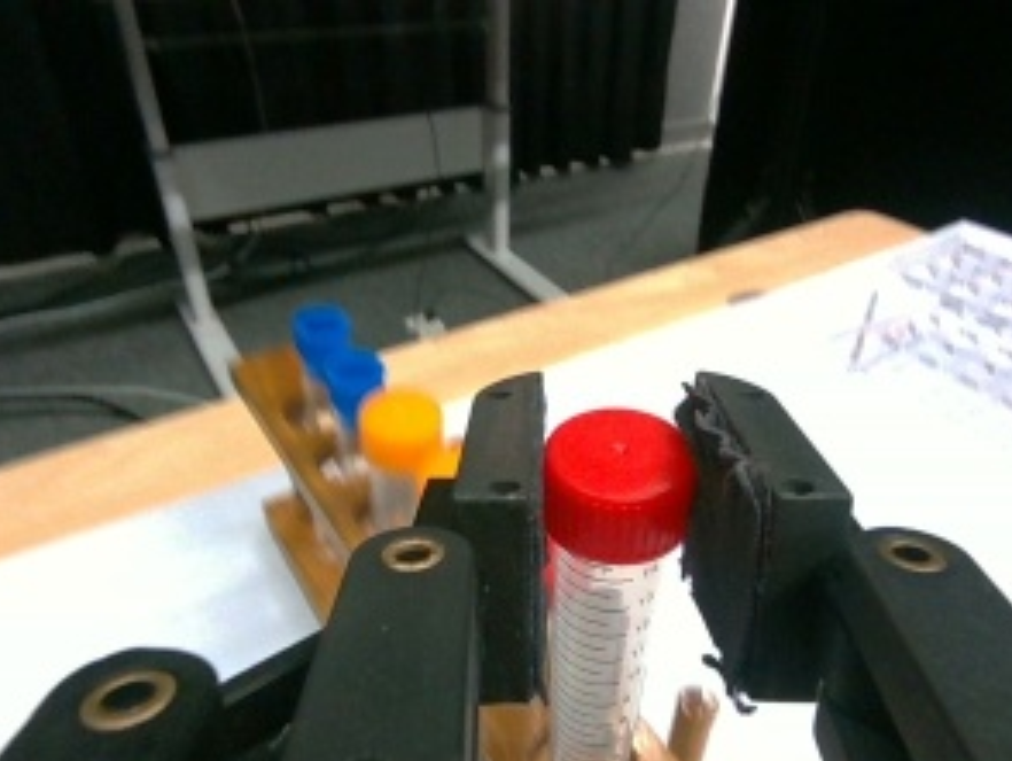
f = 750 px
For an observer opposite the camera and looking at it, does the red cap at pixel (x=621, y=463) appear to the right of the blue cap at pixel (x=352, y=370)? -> no
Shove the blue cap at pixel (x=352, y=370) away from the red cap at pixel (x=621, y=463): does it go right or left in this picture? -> left
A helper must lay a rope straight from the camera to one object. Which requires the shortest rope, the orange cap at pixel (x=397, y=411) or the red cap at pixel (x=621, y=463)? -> the red cap
